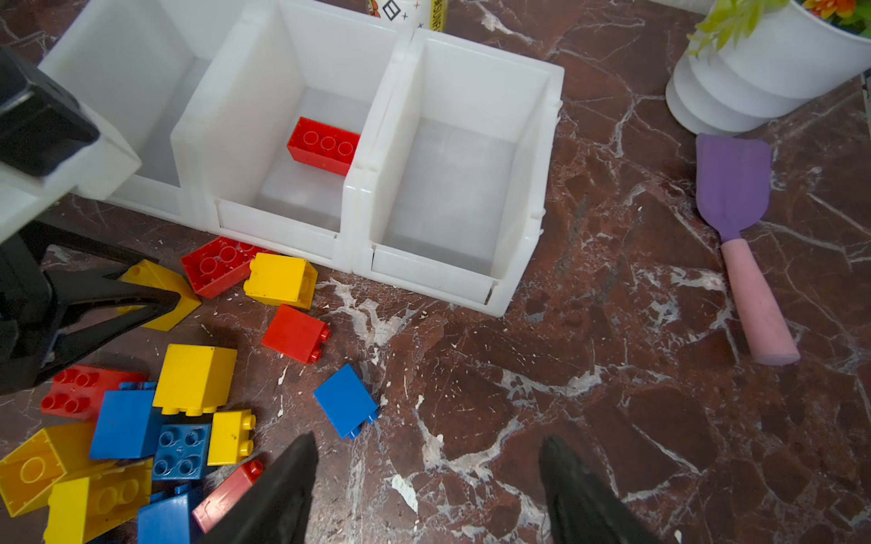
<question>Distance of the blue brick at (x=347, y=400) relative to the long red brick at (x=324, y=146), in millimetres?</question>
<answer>203 millimetres.</answer>
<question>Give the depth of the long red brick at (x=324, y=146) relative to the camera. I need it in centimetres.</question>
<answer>27.6 centimetres.</answer>
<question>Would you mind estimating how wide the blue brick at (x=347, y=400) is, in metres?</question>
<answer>0.032 metres.</answer>
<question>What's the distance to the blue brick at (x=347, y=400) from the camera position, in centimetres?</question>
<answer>22.6 centimetres.</answer>
